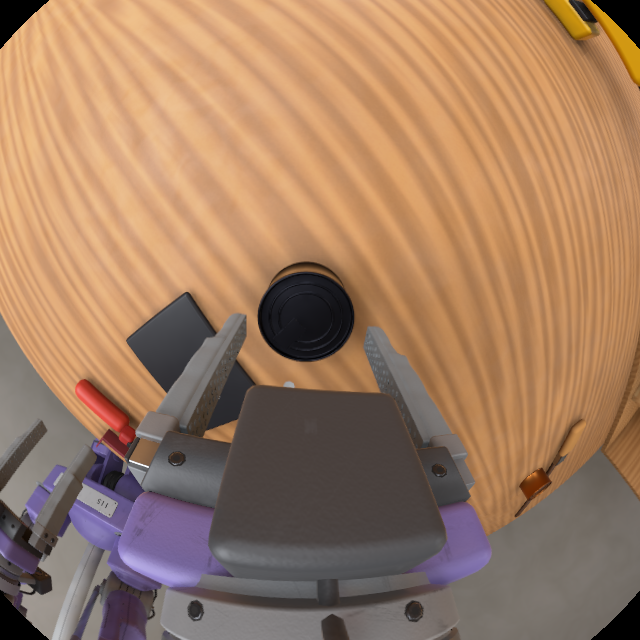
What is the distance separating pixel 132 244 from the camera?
7.56 inches

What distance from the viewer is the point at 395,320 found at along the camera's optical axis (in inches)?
9.29

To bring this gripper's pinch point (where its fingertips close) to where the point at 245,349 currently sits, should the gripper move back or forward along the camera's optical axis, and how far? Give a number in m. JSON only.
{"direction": "forward", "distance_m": 0.072}

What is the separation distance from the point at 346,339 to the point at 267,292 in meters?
0.068

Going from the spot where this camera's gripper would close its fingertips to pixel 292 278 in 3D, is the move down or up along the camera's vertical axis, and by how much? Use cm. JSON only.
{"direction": "up", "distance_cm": 3.7}

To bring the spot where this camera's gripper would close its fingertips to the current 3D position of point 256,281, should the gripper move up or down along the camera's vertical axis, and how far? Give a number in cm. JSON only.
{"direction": "up", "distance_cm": 4.1}

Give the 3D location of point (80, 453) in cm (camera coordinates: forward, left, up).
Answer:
(13.2, 21.9, -12.2)

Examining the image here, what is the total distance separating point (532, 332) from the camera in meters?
0.253

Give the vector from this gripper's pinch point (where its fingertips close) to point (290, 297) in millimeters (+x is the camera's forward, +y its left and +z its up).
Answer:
(11, 12, 24)

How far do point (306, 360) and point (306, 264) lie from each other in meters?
0.077

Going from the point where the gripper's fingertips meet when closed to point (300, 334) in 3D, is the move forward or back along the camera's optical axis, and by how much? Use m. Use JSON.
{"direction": "forward", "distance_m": 0.021}

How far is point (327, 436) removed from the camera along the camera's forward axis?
3.8cm

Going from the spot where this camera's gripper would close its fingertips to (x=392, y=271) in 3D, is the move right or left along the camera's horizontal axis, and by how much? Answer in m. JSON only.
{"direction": "right", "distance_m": 0.074}

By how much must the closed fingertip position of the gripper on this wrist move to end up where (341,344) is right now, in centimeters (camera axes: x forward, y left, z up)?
(2.5, -2.5, -1.1)

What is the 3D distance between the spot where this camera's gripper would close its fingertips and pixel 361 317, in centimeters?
8.1

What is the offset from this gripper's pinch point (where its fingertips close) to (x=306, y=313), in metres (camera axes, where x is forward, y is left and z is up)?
(0.017, 0.001, 0.012)

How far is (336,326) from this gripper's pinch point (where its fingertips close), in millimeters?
31

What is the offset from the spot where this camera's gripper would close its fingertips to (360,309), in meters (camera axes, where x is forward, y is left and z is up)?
(0.062, -0.046, 0.017)

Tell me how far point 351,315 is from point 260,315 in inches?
2.64

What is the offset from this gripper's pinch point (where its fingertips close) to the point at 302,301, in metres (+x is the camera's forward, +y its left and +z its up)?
(0.013, 0.004, 0.021)
